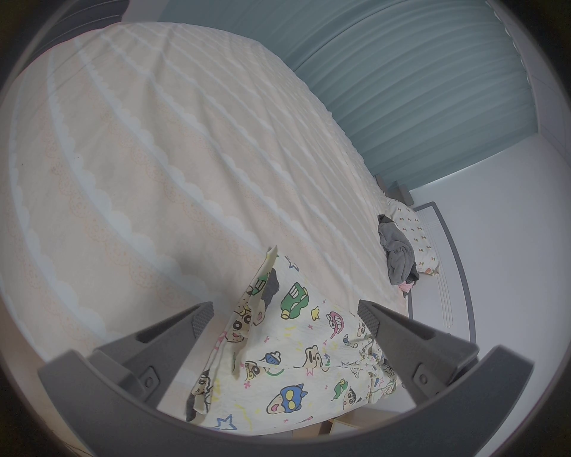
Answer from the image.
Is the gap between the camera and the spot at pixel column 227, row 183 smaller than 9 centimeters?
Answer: no
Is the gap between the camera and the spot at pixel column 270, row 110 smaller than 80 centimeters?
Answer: yes
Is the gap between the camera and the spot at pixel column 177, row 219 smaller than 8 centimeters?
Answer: no
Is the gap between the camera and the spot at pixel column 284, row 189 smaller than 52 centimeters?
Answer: yes
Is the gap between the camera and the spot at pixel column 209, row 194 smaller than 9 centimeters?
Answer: no
